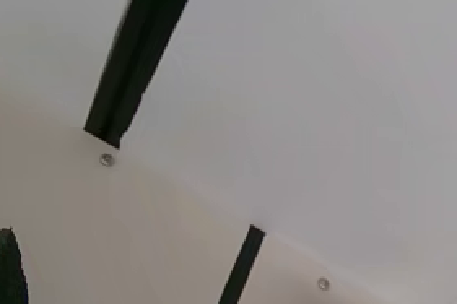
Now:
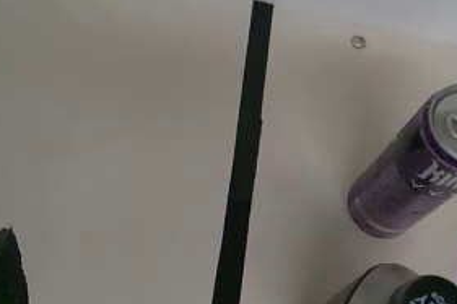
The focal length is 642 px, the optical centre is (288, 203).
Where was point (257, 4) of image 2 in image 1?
[253, 229]
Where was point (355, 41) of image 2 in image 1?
[321, 282]
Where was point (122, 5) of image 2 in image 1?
[146, 198]
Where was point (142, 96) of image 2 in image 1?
[139, 277]
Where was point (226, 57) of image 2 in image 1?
[216, 266]
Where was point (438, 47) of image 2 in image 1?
out of view
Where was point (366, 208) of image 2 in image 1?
out of view
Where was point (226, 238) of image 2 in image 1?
out of view
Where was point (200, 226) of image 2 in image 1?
out of view
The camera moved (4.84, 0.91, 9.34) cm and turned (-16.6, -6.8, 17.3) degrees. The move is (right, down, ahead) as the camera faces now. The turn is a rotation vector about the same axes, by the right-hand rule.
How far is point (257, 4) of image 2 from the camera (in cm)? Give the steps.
Match in image 1: (253, 229)
Lens distortion: small
Without the rotation = (253, 229) rotated by (16.6, 6.8, -17.3) degrees = (310, 40)
Disparity in x = 310 - 257 = 53 px
Pixels from centre = 310 - 288 = 22 px
Depth = (focal length * move right - pixels from centre * move ahead) / disparity = (642 * 4.84 - 22 * 9.34) / 53 = (3107.28 - 205.48) / 53 = 2901.8 / 53 = 54.8 cm
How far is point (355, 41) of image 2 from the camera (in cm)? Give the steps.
Match in image 1: (321, 282)
Lens distortion: small
Without the rotation = (321, 282) rotated by (16.6, 6.8, -17.3) degrees = (392, 71)
Disparity in x = 392 - 355 = 37 px
Pixels from centre = 392 - 288 = 104 px
Depth = (focal length * move right - pixels from centre * move ahead) / disparity = (642 * 4.84 - 104 * 9.34) / 37 = (3107.28 - 971.36) / 37 = 2135.92 / 37 = 57.7 cm
